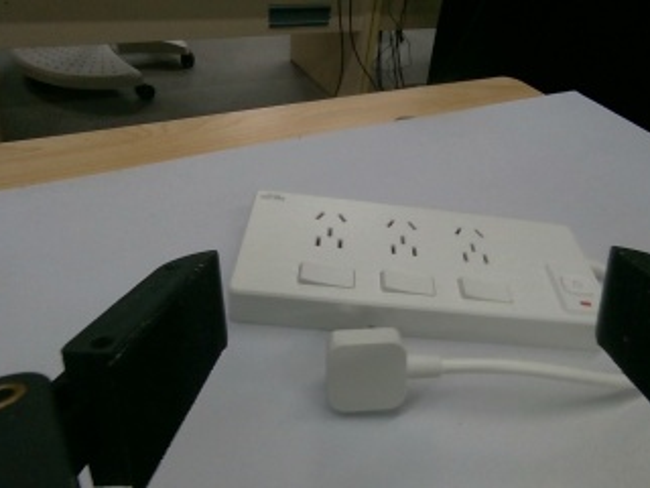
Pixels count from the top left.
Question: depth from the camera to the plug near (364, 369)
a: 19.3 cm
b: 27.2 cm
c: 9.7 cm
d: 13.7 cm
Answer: a

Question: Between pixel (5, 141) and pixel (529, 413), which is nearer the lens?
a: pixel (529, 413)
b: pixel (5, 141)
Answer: a

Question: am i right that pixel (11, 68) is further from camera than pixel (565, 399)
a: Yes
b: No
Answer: a

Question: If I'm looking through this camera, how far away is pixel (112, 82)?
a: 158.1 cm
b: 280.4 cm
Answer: a

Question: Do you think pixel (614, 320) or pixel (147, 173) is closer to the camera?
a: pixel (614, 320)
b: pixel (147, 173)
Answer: a

